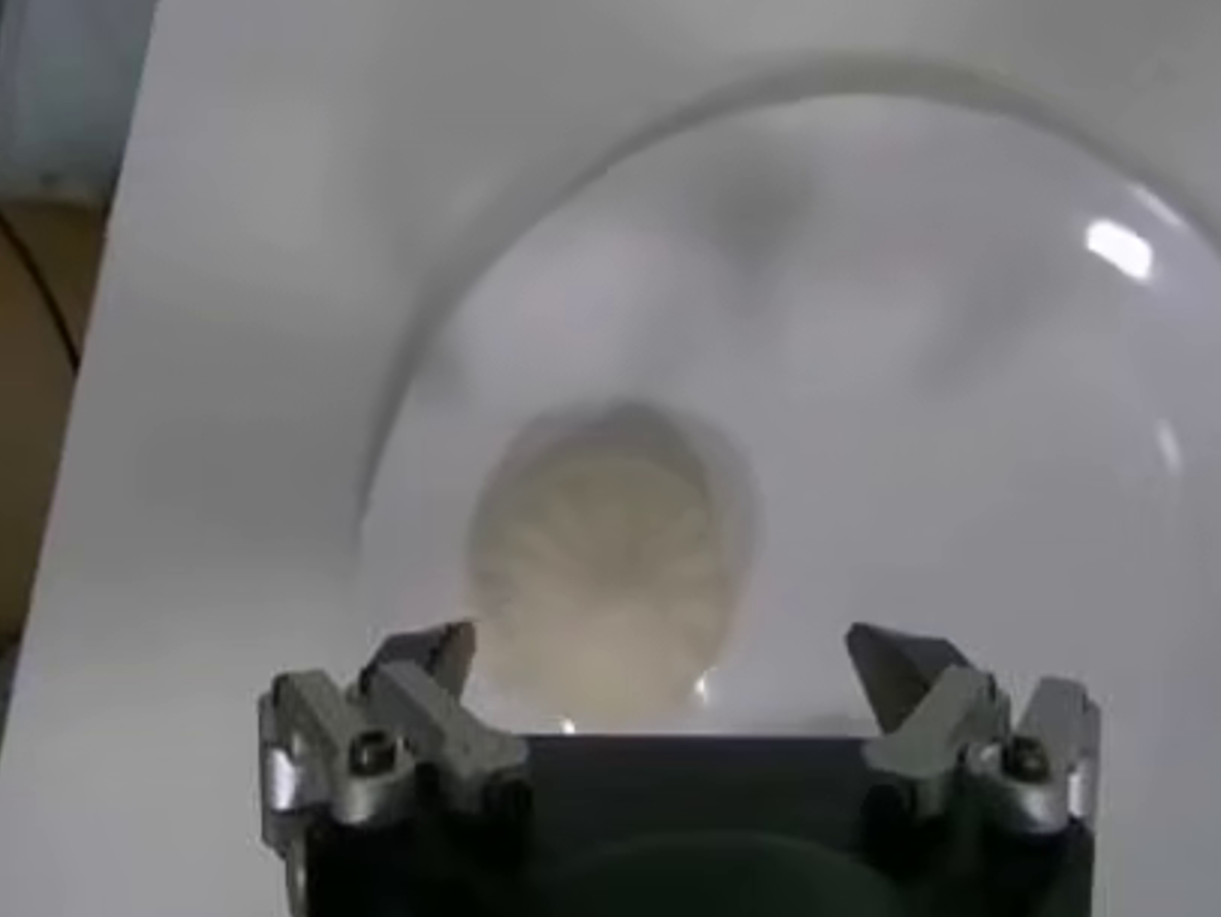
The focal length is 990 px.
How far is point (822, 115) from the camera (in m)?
0.304
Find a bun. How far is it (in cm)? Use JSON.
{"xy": [608, 554], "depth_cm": 31.8}
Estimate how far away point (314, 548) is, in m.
0.310
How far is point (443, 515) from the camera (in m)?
0.307
